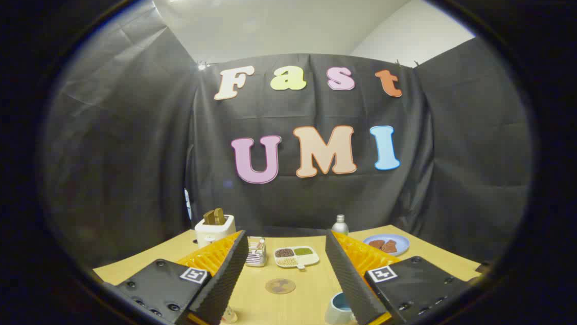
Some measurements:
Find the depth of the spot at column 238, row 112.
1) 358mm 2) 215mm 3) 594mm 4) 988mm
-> 4
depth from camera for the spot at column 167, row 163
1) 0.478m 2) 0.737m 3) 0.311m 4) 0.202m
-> 2
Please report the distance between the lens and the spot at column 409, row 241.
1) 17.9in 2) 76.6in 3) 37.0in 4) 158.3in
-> 1
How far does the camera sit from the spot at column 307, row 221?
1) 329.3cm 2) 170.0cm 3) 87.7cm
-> 3
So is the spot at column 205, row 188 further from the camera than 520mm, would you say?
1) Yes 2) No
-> 1
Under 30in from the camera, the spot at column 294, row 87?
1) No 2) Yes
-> 1
